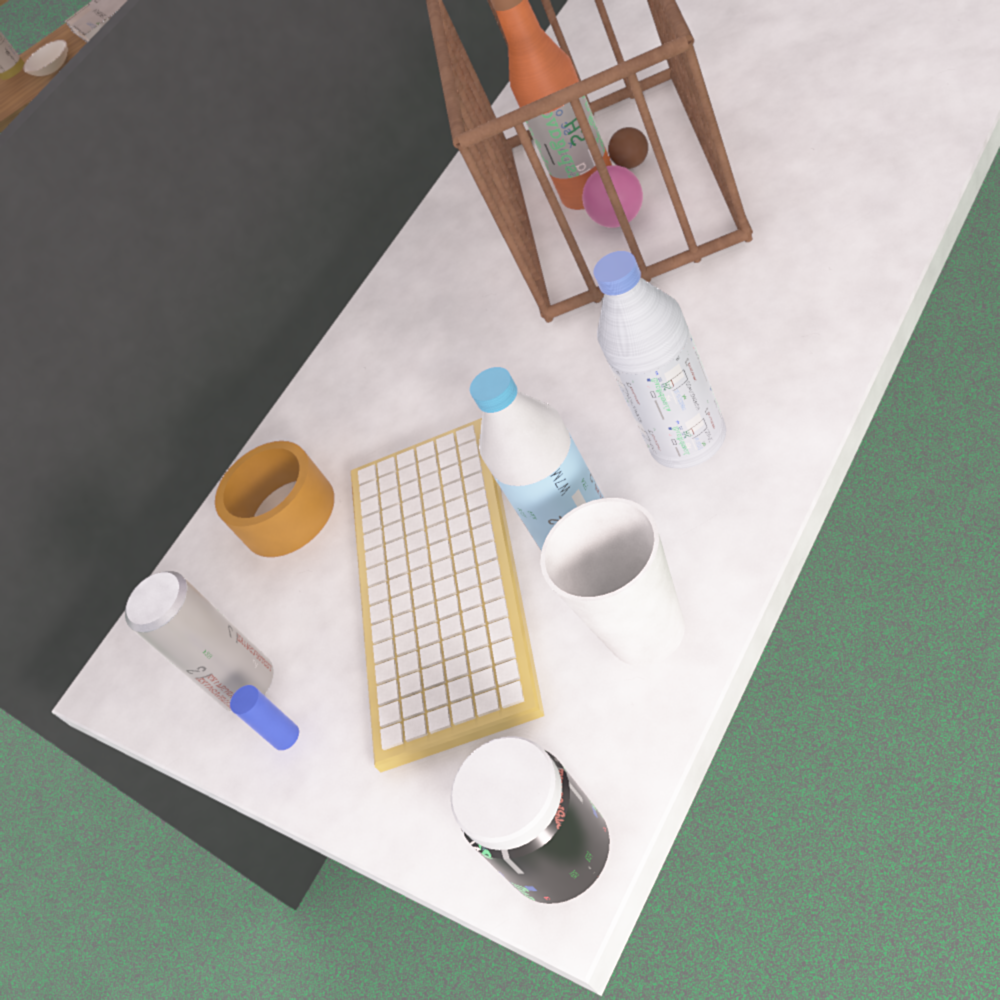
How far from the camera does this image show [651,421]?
916 millimetres

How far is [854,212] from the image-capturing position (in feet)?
3.448

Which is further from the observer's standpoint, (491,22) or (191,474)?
(491,22)

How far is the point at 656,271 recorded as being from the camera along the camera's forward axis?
1.088m

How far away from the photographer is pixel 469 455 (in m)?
1.030

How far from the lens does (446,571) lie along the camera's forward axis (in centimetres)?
96.1

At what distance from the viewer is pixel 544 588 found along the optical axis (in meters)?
0.936

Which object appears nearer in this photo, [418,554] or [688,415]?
[688,415]

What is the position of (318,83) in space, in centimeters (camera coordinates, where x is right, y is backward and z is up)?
(-20.1, -135.1, 46.2)

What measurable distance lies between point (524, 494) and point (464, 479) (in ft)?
0.516

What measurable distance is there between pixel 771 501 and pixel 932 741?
650 mm

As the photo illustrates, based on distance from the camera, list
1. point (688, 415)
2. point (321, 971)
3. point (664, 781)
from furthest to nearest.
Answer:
point (321, 971), point (688, 415), point (664, 781)

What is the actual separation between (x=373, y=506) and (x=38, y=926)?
108.5 cm

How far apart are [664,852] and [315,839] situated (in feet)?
0.837

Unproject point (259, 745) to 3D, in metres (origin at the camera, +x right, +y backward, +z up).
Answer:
(-0.188, -0.951, -0.192)

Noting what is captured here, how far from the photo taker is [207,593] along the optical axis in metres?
1.077

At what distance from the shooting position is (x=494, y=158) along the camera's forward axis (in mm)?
1148
